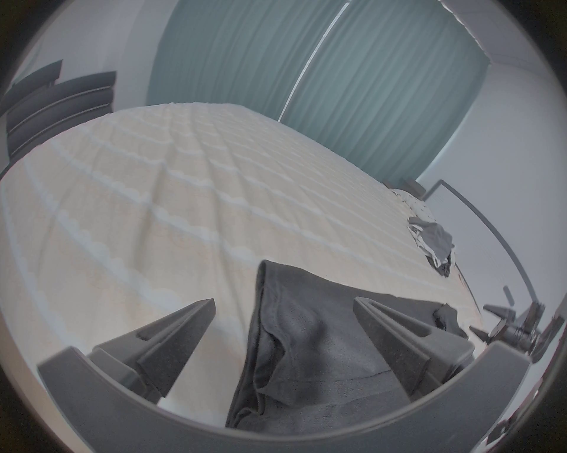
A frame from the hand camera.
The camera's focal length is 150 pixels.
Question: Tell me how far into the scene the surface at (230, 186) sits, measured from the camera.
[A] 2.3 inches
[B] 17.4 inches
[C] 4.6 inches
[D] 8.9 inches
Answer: D

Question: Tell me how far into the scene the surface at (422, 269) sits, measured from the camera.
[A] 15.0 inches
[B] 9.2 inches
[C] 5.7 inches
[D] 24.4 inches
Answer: A

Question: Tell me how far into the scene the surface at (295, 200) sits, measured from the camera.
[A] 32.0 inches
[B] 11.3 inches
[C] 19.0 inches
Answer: B

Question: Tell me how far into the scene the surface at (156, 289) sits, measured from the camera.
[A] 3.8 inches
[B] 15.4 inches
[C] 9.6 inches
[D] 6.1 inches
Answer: A

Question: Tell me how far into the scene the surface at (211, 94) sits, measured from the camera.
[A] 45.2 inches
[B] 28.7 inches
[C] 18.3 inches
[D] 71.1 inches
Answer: A

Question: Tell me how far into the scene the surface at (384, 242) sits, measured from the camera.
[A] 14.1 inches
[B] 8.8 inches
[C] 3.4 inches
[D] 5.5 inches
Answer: A

